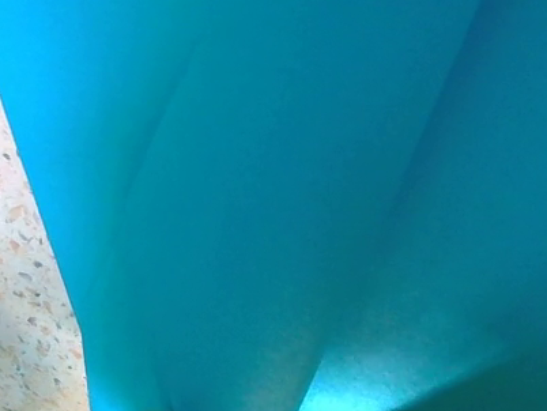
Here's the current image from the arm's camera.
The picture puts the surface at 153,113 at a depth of 7 centimeters.
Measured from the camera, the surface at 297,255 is 7 centimeters away.
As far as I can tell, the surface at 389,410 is 8 centimeters from the camera.
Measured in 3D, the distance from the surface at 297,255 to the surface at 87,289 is 4 centimeters.
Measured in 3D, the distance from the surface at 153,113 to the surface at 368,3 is 3 centimeters.
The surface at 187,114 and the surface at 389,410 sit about 5 centimeters from each other.
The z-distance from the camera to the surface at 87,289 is 10 centimeters.
